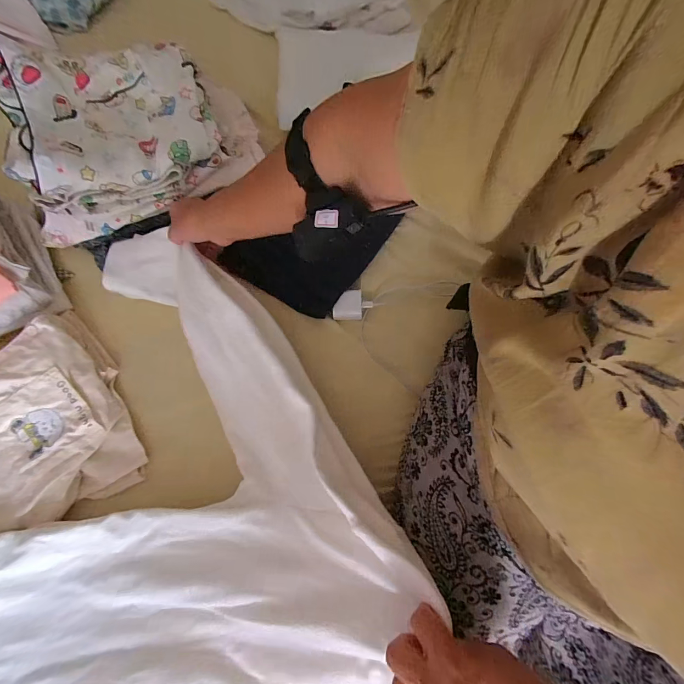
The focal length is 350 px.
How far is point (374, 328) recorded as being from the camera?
535 mm

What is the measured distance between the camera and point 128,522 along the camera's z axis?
1.311ft

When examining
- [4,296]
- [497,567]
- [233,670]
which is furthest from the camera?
[4,296]

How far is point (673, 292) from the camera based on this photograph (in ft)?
0.421

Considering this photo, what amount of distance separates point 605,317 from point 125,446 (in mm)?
519

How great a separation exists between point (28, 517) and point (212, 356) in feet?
0.956

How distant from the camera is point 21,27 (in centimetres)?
69.8

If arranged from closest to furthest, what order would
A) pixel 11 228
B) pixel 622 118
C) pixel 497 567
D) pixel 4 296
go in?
pixel 622 118
pixel 497 567
pixel 4 296
pixel 11 228

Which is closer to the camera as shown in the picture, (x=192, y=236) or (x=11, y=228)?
(x=192, y=236)

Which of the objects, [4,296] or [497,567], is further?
[4,296]

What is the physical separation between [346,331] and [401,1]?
681 millimetres

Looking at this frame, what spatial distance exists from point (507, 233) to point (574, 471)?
5.44 inches

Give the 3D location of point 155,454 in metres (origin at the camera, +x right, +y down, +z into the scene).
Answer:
(-0.253, 0.152, 0.468)

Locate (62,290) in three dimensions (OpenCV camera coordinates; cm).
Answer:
(-42.4, -7.7, 52.6)

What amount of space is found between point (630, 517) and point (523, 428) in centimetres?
5.8

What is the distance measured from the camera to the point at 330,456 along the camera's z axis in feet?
1.276

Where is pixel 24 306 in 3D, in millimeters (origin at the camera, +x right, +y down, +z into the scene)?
(-438, -49, 476)

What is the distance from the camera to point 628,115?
12.6 centimetres

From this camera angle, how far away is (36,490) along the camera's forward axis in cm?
42.6

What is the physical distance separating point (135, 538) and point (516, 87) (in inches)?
20.61

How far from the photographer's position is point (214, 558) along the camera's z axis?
0.386 metres

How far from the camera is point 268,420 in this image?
0.430 metres

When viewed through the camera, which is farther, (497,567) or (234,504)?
(234,504)
